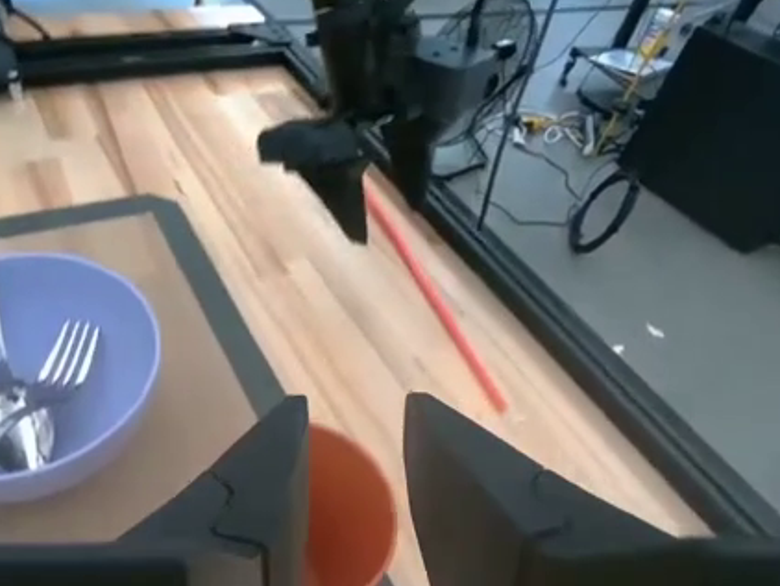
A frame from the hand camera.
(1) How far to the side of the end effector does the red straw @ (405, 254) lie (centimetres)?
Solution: right 7.8 centimetres
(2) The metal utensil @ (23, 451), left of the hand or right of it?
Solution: left
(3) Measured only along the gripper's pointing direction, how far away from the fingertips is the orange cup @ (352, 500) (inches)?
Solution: about 5.0 inches
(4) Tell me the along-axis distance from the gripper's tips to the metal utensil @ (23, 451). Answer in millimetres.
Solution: about 175 millimetres
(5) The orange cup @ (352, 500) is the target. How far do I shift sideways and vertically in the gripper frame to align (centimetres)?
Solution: right 1.1 centimetres; down 11.7 centimetres
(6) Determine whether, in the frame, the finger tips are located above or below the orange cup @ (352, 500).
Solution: above
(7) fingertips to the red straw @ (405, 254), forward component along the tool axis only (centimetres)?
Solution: about 41.6 centimetres
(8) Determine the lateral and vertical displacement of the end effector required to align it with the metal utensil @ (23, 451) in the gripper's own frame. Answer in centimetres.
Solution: left 16.0 centimetres; down 12.4 centimetres
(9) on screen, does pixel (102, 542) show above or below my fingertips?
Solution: below
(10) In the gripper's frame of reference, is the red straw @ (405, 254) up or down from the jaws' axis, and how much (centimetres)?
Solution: down 7.9 centimetres
